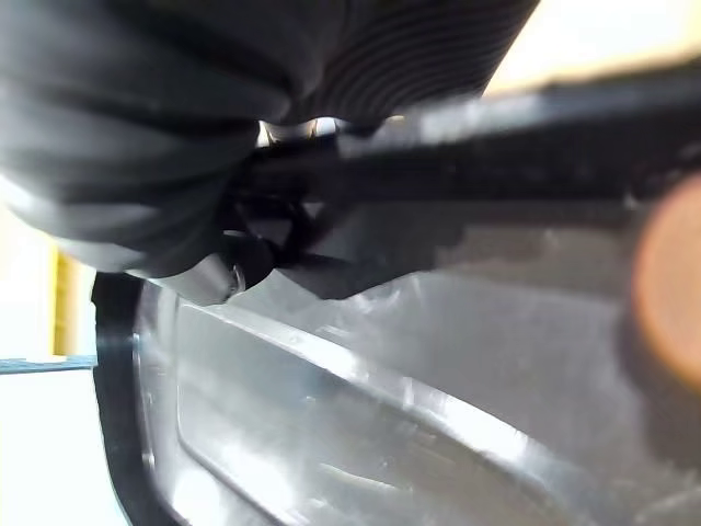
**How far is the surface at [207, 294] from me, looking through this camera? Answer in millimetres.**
~102mm

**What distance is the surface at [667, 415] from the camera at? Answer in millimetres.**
~77mm

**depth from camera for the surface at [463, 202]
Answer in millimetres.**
~99mm

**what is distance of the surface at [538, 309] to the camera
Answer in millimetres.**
~91mm

